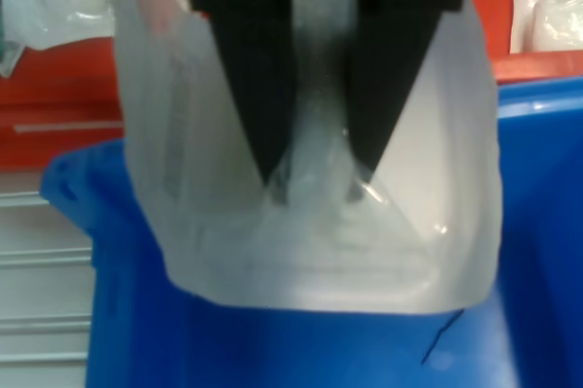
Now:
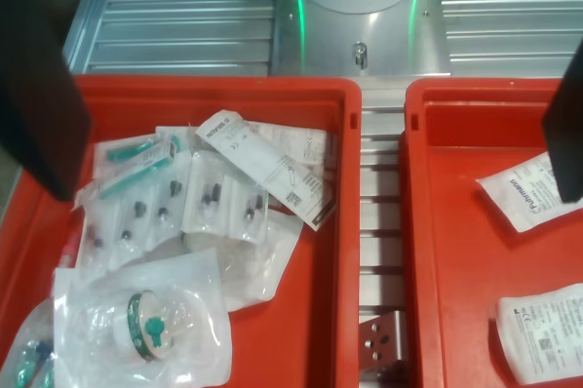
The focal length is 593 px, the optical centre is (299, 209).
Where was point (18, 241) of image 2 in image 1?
out of view
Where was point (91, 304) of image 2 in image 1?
out of view
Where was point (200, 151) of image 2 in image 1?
out of view
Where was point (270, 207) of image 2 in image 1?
out of view
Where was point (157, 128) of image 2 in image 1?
out of view
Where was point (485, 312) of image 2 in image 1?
out of view
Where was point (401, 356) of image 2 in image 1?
out of view
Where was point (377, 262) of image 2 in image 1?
out of view
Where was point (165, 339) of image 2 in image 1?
out of view
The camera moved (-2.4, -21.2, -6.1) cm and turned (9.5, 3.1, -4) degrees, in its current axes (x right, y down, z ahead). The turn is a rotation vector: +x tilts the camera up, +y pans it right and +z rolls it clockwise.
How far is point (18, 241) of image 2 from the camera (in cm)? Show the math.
Match in image 1: out of view, so can't triangulate
Depth ≈ 49.6 cm
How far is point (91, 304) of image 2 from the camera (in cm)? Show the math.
Match in image 1: out of view, so can't triangulate
Depth ≈ 48.7 cm
